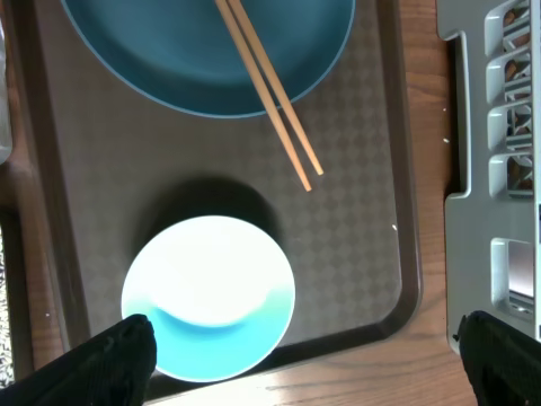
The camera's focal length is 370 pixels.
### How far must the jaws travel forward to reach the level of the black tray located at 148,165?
7.8 in.

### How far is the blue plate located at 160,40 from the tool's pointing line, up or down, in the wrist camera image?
Up: 2.4 in.

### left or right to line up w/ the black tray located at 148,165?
Left.

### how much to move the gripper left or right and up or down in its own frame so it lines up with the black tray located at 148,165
Left: 4.8 in; down: 1.1 in.

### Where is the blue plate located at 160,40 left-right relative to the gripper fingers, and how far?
Left: 4.4 in.

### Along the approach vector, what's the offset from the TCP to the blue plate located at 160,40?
9.3 in.

